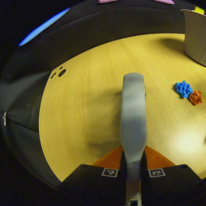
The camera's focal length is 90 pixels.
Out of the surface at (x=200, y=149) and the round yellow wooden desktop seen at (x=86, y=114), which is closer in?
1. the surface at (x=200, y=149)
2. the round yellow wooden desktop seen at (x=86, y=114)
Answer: 1.
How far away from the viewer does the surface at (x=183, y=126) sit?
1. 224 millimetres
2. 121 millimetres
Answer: 2.
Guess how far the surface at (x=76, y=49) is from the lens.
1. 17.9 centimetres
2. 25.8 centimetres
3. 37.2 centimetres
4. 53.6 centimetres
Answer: 3.
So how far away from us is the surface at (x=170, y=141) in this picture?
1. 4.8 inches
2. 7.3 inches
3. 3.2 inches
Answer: 1.
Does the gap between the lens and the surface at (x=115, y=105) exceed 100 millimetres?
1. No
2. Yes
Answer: 2.
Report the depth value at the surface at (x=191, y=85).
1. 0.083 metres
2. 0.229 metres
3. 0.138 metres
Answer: 3.
